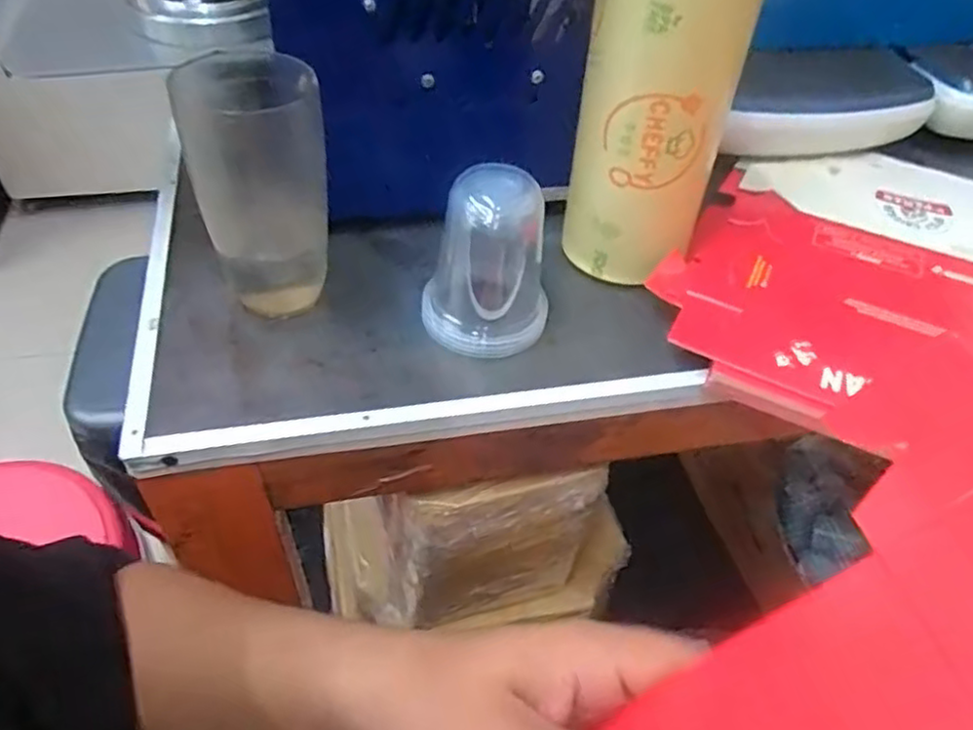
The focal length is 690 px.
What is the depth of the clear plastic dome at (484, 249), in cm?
47.4
